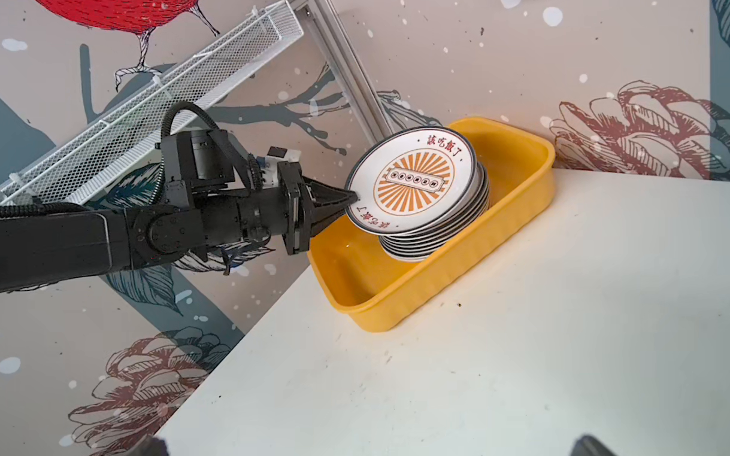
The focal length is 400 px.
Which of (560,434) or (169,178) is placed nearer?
(560,434)

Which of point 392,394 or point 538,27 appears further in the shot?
point 538,27

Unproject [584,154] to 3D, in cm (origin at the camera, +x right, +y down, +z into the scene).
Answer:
(31.2, -9.8, 56.8)

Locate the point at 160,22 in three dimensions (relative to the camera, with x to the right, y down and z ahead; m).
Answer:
(-0.306, -0.289, 0.606)

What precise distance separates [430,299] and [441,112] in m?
0.342

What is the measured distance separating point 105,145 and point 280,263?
0.345 m

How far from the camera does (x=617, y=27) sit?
17.44 inches

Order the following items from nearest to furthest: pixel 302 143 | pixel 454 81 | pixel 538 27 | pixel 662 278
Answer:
pixel 662 278, pixel 538 27, pixel 454 81, pixel 302 143

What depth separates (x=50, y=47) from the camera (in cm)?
53.6

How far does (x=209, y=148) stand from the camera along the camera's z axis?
443mm

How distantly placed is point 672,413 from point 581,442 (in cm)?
32.1

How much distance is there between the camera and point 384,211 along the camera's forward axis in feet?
1.833

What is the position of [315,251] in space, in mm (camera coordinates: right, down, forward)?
(-77, 35, 642)

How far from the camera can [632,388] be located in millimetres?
348

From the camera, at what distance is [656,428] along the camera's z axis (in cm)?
32.1

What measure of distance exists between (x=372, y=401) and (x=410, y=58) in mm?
514

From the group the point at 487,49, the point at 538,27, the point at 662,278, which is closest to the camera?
the point at 662,278

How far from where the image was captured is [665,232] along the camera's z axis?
0.436 m

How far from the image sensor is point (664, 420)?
1.056 ft

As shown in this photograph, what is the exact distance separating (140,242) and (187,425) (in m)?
0.339

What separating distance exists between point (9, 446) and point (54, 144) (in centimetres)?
40.5

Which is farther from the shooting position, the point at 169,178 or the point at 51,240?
the point at 169,178

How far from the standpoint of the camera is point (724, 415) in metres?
0.306
